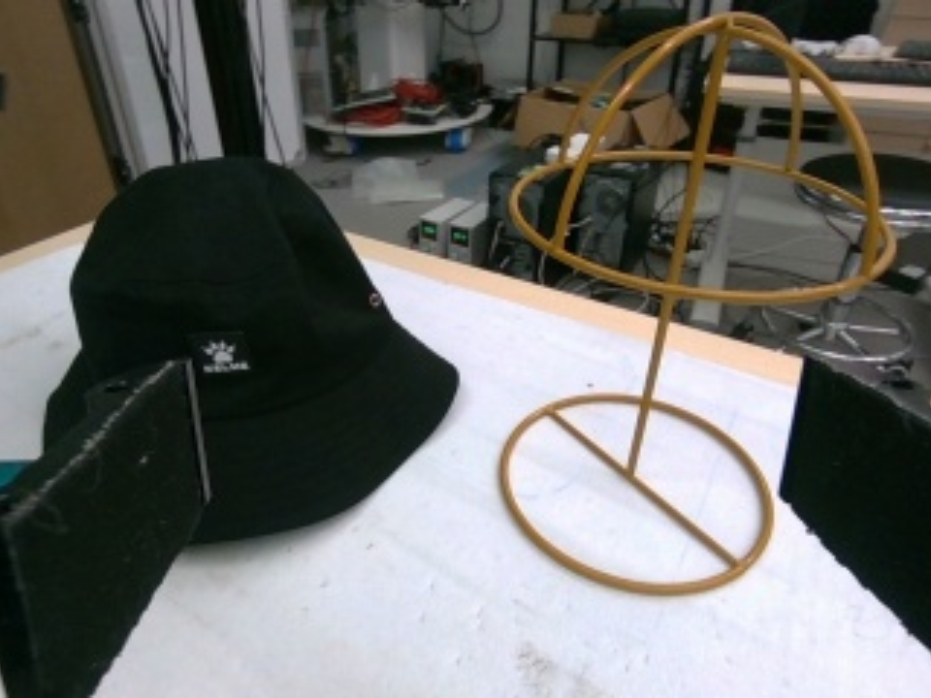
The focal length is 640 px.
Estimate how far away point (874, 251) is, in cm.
22.3
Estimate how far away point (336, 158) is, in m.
2.908
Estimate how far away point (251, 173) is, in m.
0.374
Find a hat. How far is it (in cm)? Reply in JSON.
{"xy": [222, 280], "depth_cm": 33.4}
